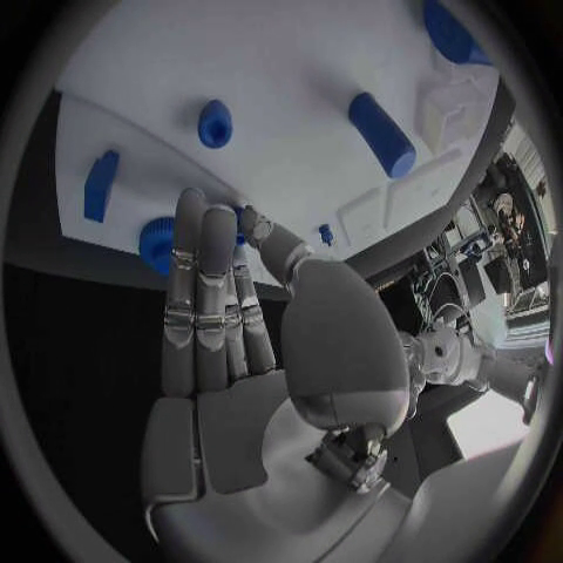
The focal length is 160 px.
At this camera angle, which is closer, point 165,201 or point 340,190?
point 165,201

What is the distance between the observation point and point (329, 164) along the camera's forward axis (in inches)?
3.82

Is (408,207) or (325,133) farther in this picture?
(408,207)

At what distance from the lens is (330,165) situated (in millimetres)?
98

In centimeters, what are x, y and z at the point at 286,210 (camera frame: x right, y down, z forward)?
(0.9, -5.1, 13.6)

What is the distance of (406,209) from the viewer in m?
0.180

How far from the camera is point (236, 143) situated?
0.225ft

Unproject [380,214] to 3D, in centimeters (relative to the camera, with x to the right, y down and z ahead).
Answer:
(13.5, -7.0, 17.2)

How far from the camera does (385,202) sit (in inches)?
6.10

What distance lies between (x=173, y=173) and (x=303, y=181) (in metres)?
0.089

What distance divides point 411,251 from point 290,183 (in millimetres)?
575

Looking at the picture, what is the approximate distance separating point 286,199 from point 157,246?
11.3 cm

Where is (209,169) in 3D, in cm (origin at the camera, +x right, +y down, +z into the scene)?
(-3.9, -5.2, 7.7)

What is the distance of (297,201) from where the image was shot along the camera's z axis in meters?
0.129

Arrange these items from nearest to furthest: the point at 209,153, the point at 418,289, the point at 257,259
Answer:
the point at 209,153 → the point at 257,259 → the point at 418,289

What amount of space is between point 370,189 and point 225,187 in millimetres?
137

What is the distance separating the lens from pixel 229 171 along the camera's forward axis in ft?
0.269

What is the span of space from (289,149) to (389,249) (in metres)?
0.391

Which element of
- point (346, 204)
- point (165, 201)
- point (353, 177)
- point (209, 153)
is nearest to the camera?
point (209, 153)

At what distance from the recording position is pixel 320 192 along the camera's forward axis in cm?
12.5

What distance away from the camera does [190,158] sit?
0.221 ft

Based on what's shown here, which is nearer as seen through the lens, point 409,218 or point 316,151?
point 316,151
